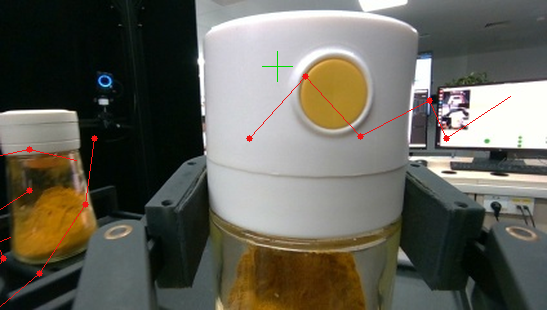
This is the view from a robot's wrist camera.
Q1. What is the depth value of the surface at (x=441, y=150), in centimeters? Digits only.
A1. 162.7

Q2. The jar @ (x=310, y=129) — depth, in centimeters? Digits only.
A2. 6.4

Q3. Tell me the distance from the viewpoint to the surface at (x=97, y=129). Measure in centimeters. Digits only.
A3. 122.3

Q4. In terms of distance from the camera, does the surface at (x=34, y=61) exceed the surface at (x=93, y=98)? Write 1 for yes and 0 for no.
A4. 0

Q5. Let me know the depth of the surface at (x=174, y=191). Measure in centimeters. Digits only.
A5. 7.9

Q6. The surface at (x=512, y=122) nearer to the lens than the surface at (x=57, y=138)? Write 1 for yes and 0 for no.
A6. 0

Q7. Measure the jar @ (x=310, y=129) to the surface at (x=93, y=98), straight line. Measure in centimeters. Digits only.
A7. 140.6

